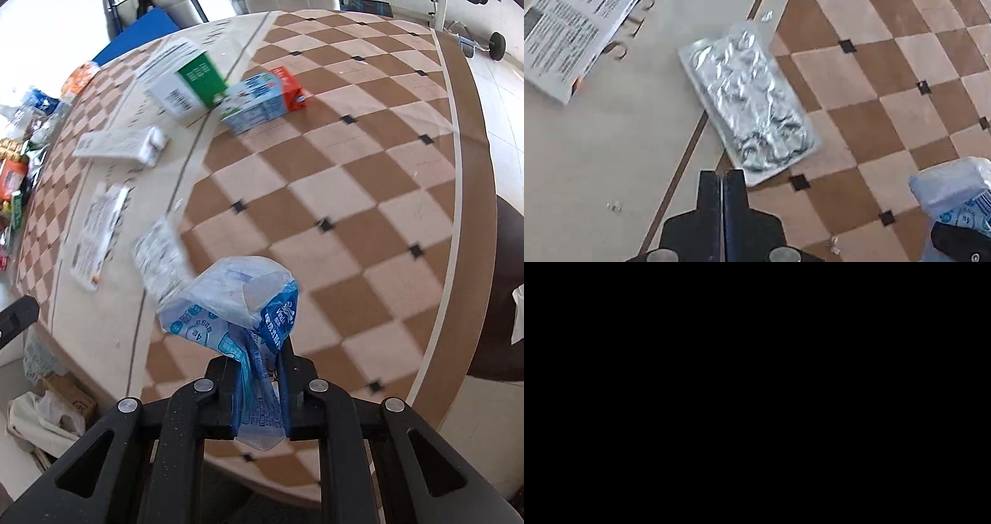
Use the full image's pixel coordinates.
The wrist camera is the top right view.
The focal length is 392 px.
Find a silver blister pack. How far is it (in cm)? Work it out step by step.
Location: (750, 114)
Edges: (717, 39), (785, 169)
Apparent span = sqrt((785 - 717)^2 + (169 - 39)^2) = 147 px
True span: about 11.3 cm
Depth = focal length * true span / apparent span = 392 * 11.3 / 147 = 30.1 cm
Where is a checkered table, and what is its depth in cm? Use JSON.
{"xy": [905, 53], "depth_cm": 33.0}
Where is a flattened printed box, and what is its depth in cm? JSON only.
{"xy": [581, 12], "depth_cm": 28.4}
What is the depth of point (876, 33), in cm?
33.1
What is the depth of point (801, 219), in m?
0.280
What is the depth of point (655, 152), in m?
0.279
